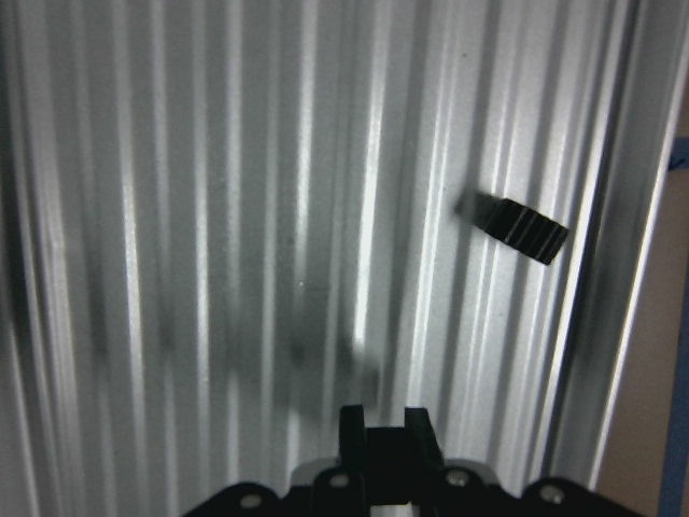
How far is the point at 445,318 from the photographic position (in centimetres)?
16.6

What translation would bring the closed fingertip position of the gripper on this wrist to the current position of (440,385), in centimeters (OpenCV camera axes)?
(2.1, -1.4, 1.2)

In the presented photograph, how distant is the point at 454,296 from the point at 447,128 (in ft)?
0.18

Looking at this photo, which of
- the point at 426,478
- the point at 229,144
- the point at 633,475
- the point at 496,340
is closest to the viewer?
the point at 426,478

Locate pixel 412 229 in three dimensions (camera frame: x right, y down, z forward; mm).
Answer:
(21, -9, 157)

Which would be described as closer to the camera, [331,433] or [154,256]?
[154,256]

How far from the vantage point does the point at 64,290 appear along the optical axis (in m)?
0.15

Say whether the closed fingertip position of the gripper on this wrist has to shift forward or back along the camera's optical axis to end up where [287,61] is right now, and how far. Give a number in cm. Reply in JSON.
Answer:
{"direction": "back", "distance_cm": 2.0}

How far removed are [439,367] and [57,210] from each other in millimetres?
128

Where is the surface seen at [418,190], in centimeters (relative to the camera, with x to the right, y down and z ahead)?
(2.2, -2.1, 15.4)

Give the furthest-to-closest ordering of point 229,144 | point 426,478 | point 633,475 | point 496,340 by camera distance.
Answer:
1. point 633,475
2. point 496,340
3. point 229,144
4. point 426,478

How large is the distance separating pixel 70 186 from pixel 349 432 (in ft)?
0.35

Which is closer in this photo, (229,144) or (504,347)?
(229,144)

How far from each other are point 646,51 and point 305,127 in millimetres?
104

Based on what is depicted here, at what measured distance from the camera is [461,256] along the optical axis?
0.16 meters

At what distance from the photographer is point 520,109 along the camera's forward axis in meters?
0.15

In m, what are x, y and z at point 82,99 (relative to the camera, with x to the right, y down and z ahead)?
(-0.073, -0.044, 0.137)

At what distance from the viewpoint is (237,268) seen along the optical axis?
15.4 cm

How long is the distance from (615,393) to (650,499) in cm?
6.6

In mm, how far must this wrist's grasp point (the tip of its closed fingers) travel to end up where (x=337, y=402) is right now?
20

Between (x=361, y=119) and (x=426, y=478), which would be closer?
(x=426, y=478)

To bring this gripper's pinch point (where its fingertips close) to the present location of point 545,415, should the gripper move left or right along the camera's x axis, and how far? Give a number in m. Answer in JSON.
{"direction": "right", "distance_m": 0.060}

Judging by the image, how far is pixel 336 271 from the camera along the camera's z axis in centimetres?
15.8

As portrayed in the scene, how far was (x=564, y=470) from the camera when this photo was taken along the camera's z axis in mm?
185

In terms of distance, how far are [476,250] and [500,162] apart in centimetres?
2.8

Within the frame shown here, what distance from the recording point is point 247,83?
14.1 cm

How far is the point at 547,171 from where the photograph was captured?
15.7 cm
